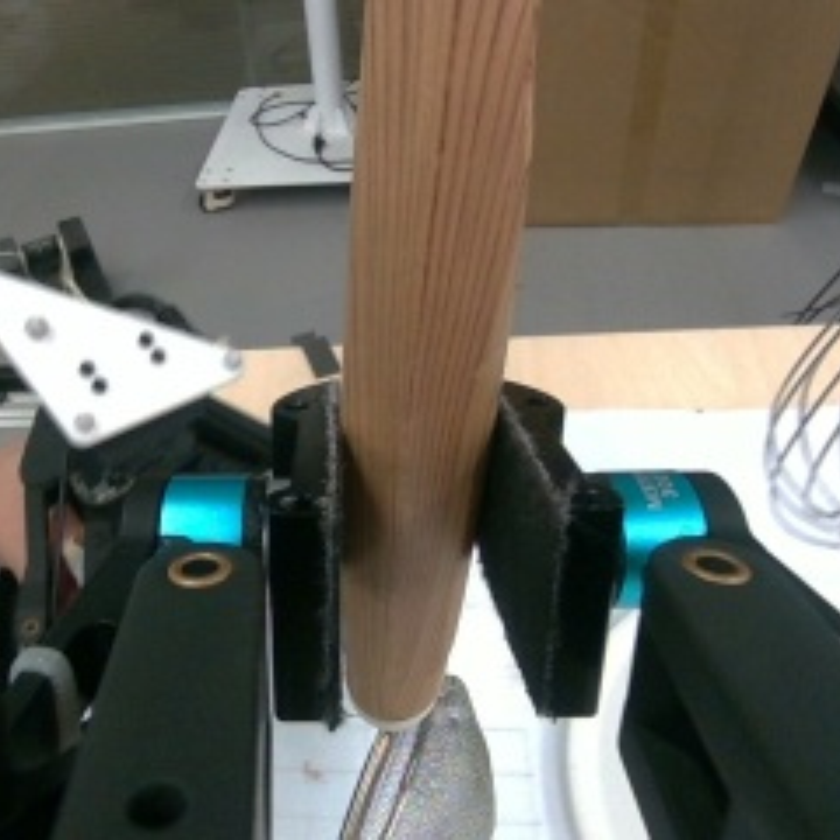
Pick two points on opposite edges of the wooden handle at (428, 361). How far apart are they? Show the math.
True size ≈ 1.7 cm
Edge pixels: (348, 357), (502, 366)
Size in pixels = √((502 − 348)² + (366 − 357)²) = 154 px
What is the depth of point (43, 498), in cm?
27.6
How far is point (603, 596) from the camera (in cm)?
7.5
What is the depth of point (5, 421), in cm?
146.8
